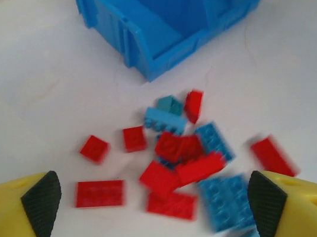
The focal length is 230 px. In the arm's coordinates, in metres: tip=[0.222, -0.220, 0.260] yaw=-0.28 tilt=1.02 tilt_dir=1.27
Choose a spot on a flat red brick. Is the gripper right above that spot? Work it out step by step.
Flat red brick: pixel (99, 193)
Going straight down, the gripper lands at: (148, 226)
Error right in the image ~ -0.064 m
Error up in the image ~ 0.037 m
Image right, in the arm's axes = (cos(yaw), sin(yaw)) = (cos(-0.28), sin(-0.28)) = (0.961, -0.276)
Image up, in the arm's axes = (-sin(yaw), cos(yaw)) = (0.276, 0.961)
Move = error right * image right + error up * image up = -0.064 * (0.961, -0.276) + 0.037 * (0.276, 0.961) = (-0.051, 0.053) m
Goal = tip + move = (0.222, -0.220) + (-0.051, 0.053) = (0.171, -0.167) m
Length of the move = sqrt((-0.051)**2 + 0.053**2) = 0.074 m
Lined up (within 0.02 m)? 0.074 >= 0.02, so no
